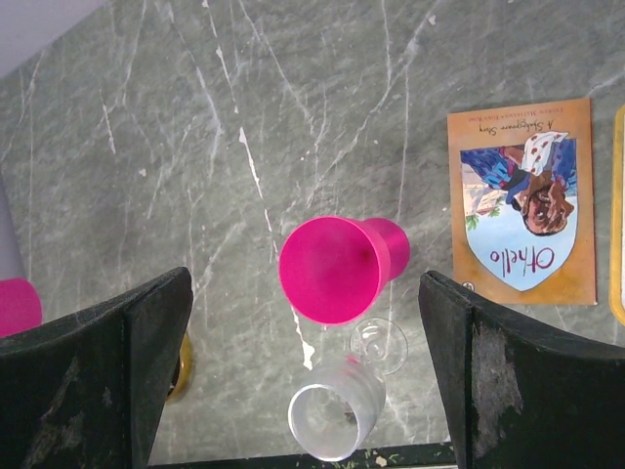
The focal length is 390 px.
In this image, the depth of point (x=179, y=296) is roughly 133 mm.
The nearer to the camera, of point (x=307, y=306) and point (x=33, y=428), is point (x=33, y=428).
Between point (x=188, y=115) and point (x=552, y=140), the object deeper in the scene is point (x=188, y=115).
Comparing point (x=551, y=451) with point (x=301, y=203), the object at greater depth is point (x=301, y=203).
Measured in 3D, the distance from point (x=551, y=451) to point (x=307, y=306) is 243 mm.
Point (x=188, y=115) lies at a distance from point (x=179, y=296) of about 461 mm.
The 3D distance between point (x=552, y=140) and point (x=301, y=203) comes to 277 mm.
